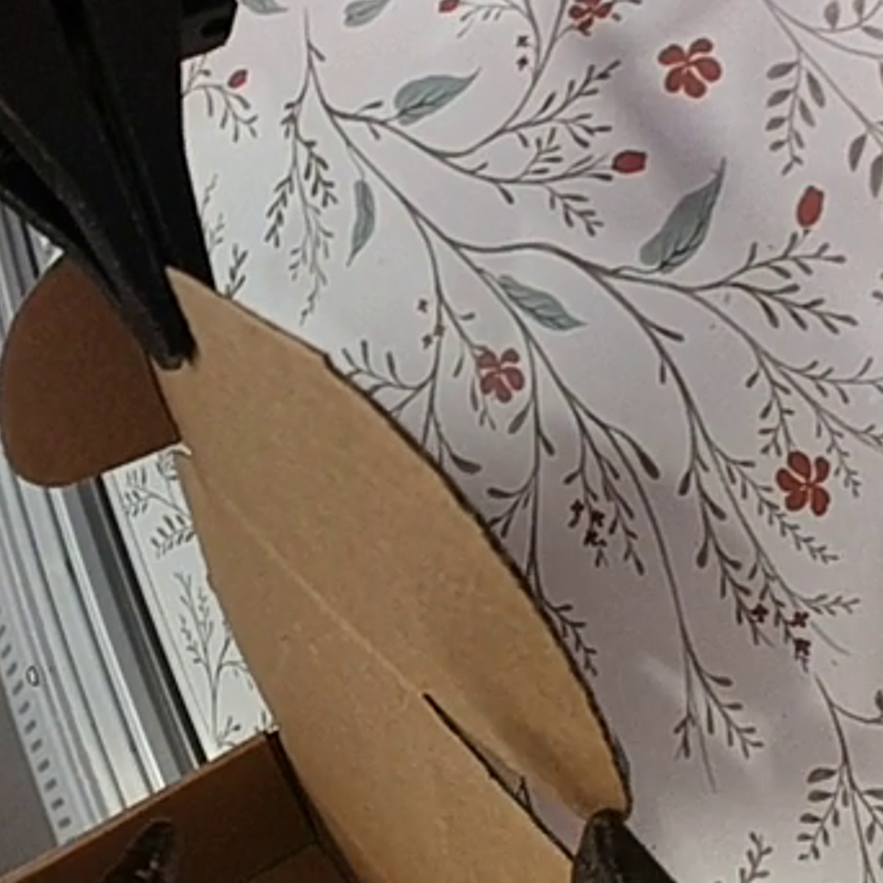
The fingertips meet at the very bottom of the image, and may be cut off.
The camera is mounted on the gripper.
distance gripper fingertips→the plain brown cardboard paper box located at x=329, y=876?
The plain brown cardboard paper box located at x=329, y=876 is 189 mm away.

